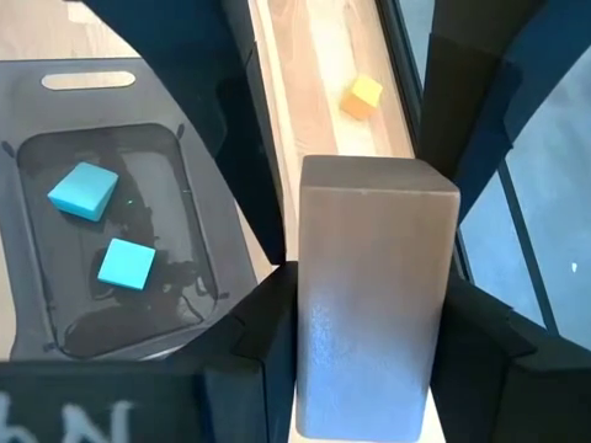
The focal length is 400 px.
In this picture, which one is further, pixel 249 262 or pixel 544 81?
pixel 249 262

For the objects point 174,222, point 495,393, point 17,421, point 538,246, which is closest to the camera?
point 17,421

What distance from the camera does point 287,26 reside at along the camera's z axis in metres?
0.433

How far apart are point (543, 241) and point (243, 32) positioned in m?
2.080

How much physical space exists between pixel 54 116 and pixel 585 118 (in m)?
2.634

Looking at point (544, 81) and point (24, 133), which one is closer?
point (544, 81)

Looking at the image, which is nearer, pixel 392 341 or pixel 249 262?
pixel 392 341

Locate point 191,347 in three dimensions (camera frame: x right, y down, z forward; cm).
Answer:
(-1.7, 2.1, 6.5)

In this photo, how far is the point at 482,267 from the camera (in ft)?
5.266

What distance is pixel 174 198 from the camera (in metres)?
0.343

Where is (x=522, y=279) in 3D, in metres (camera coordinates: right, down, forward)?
(0.989, 0.254, 1.684)

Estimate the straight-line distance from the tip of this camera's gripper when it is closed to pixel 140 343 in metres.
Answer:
0.250

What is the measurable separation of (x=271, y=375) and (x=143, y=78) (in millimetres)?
283

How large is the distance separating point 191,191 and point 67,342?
0.148 metres

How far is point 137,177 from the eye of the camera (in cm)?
33.6

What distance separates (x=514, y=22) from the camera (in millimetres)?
67

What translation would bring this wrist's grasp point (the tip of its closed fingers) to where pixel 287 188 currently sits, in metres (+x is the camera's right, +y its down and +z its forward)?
(-0.022, -0.050, 0.278)

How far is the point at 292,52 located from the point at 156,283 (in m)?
0.277

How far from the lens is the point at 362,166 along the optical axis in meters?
0.091

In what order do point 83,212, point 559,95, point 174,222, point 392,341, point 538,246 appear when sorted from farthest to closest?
point 559,95 > point 538,246 > point 174,222 > point 83,212 > point 392,341

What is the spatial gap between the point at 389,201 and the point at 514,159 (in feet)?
6.757

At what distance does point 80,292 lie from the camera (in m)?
0.301

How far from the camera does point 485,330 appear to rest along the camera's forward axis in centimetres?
6.7

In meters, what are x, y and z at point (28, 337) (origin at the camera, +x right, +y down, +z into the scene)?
(-0.182, 0.080, 0.277)

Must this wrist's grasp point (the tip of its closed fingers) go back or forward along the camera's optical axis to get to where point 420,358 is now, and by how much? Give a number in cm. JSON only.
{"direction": "back", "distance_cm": 2.3}

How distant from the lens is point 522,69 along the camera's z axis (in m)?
0.072

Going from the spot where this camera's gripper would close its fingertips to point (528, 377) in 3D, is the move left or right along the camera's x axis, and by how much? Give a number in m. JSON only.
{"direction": "right", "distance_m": 0.017}
